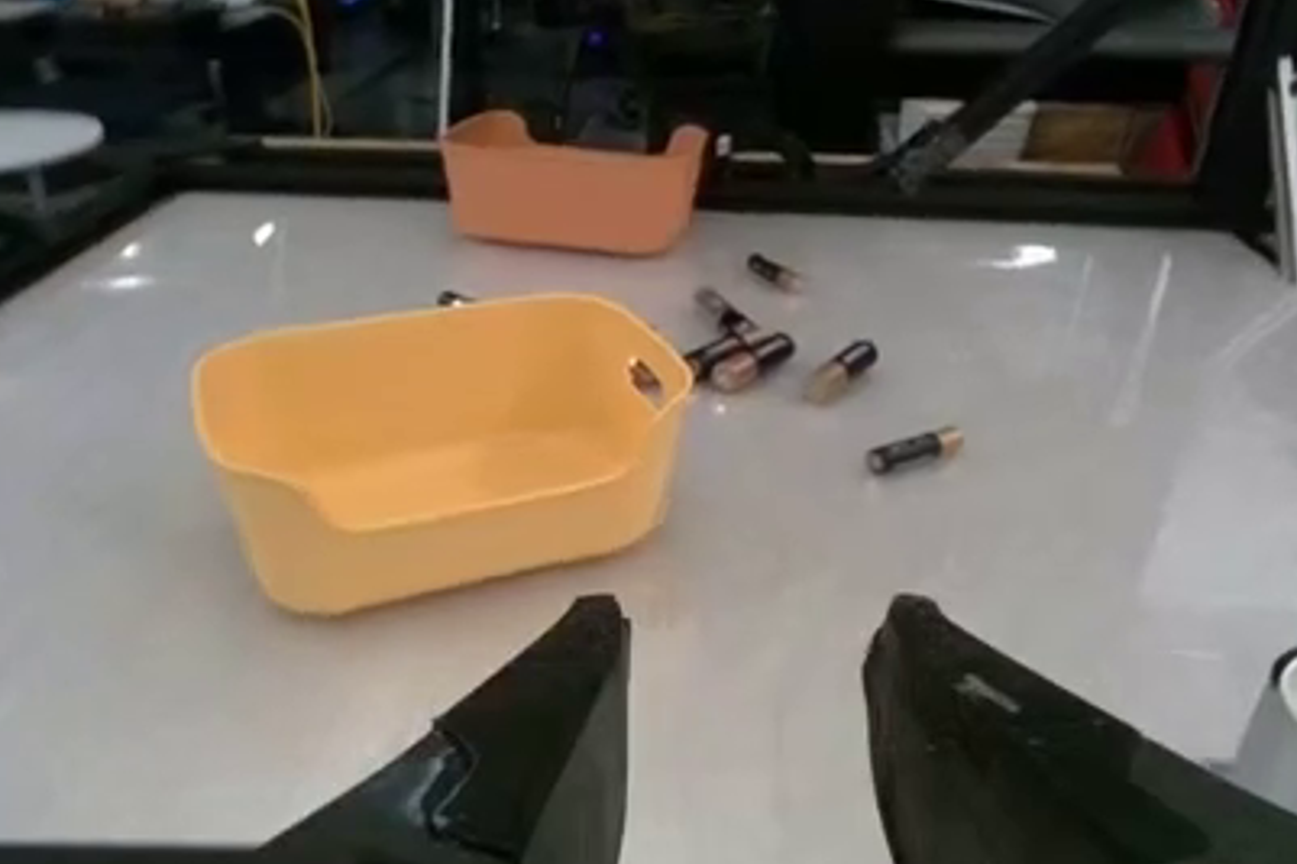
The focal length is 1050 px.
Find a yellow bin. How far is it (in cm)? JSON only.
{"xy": [438, 441], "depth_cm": 40.6}
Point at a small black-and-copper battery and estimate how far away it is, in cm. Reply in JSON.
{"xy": [768, 351], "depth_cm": 47.8}
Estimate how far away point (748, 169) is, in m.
0.729
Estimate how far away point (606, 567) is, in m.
0.355
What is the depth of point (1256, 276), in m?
0.606
